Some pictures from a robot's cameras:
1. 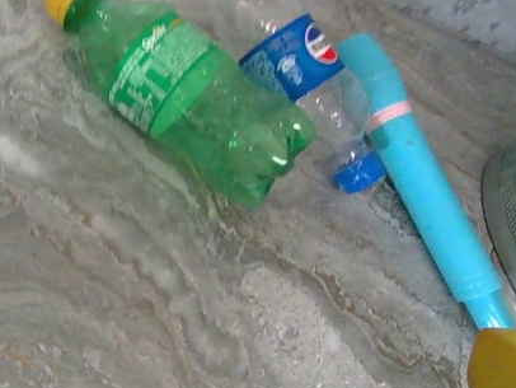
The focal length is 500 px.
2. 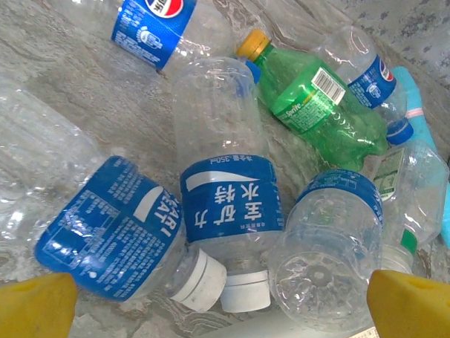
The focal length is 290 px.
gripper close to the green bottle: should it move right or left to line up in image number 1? Left.
